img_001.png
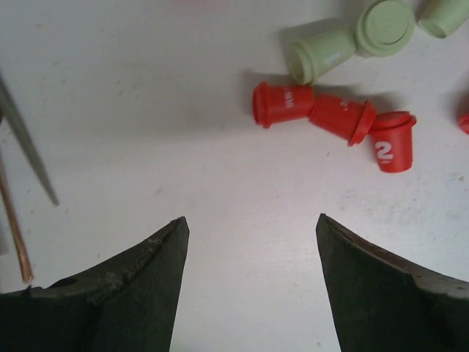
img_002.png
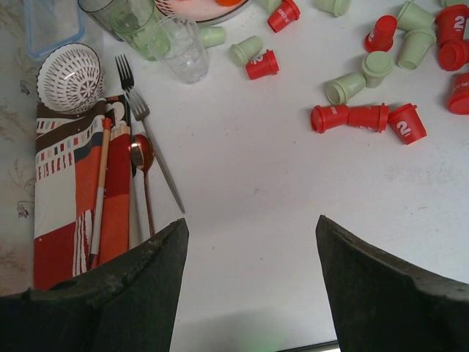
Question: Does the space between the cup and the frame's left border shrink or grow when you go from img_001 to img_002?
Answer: Grow

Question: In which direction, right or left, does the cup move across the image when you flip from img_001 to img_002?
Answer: Right

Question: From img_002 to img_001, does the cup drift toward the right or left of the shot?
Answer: Left

